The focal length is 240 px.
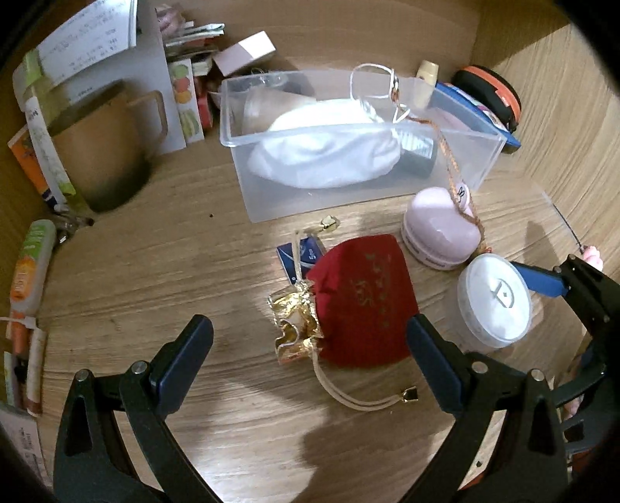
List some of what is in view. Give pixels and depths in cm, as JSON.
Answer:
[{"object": "wooden desktop", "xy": [163, 271], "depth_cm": 14.6}]

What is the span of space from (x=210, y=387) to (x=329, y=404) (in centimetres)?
6.5

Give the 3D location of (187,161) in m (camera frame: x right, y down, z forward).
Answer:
(-0.133, -0.097, 0.223)

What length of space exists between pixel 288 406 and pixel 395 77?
256 millimetres

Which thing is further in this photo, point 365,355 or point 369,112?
point 369,112

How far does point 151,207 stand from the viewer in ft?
0.60

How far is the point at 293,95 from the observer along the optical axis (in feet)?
0.62

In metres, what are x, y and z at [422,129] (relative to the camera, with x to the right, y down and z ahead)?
(0.078, -0.084, 0.136)

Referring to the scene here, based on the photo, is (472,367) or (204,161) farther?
(204,161)

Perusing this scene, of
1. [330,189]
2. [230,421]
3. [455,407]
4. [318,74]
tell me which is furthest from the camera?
[318,74]

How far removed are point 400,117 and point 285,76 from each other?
0.13 m

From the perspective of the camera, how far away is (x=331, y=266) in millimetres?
123

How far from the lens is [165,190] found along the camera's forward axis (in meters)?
0.20

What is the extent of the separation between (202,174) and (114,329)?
0.16m

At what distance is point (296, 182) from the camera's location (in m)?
0.15

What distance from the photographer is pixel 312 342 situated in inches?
4.18

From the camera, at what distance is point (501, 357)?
116 millimetres

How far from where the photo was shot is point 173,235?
0.16m
